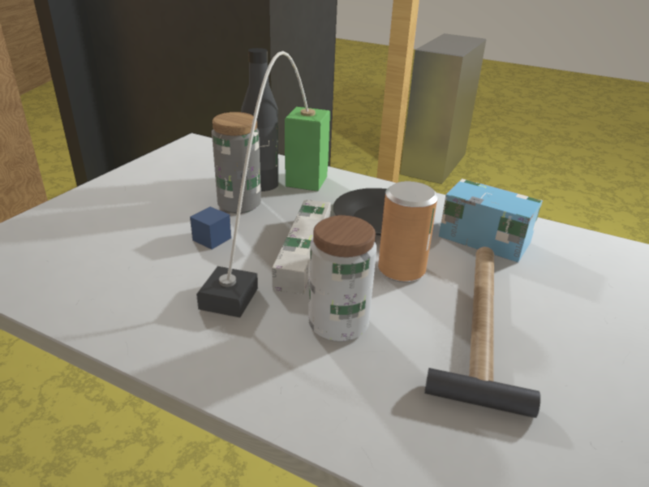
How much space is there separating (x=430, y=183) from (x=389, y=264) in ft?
6.53

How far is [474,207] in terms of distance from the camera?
30.56 inches

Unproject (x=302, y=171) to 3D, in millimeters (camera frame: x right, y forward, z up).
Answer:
(-39, 935, 124)

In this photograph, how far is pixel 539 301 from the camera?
70.2 cm

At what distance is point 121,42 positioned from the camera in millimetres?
1965

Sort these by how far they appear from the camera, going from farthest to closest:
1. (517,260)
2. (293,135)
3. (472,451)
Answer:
1. (293,135)
2. (517,260)
3. (472,451)

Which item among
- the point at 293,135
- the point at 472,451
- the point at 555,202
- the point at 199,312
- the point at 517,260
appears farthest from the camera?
the point at 555,202

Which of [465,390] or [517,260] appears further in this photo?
[517,260]

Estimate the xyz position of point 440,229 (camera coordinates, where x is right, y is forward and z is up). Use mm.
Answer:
(177, 823, 22)

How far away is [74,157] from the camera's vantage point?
216.2 centimetres

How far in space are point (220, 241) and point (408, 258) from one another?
0.28 m

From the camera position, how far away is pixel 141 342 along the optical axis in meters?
0.61

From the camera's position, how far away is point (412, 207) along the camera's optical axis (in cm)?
66.3

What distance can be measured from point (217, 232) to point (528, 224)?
17.17 inches

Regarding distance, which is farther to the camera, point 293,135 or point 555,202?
point 555,202

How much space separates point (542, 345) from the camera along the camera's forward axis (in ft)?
2.07

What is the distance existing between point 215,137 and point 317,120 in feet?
0.58

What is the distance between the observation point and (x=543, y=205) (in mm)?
2469

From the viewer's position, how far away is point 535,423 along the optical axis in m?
0.53

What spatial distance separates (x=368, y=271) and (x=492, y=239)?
284mm

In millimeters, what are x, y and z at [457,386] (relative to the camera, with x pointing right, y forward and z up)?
(133, 541, -144)

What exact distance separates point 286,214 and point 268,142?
128 mm
